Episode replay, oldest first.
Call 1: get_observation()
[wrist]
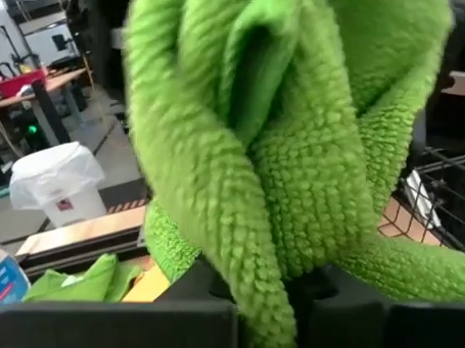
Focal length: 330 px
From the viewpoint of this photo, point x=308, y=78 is 2.7 in away.
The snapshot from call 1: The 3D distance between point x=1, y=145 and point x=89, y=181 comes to 116.0 in.
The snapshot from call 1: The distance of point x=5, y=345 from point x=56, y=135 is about 194.0 in.
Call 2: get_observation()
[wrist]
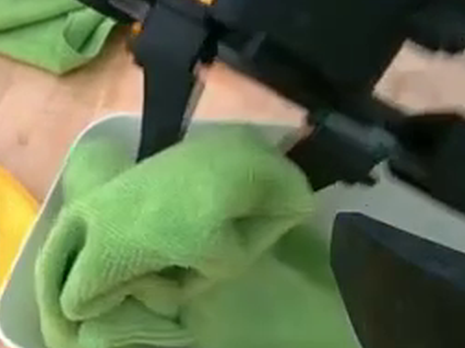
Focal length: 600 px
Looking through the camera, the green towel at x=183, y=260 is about 8.5 in away.
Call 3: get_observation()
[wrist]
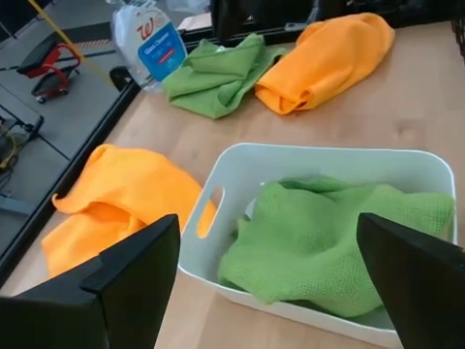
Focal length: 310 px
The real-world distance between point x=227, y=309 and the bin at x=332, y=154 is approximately 6.9 in.
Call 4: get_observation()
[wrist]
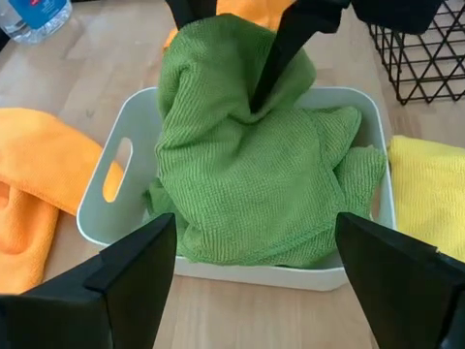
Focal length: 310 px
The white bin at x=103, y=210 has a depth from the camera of 9.2 in.
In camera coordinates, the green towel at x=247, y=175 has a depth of 7.6 in.
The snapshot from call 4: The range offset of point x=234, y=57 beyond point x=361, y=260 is 3.9 in.
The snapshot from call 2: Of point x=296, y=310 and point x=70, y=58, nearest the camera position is point x=296, y=310.
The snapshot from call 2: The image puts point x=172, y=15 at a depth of 8.1 in.
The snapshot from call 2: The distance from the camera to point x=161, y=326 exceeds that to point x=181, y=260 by 1.4 in.
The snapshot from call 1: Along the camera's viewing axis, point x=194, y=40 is 2.6 in out.
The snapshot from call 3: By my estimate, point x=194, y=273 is 11.2 in from the camera.
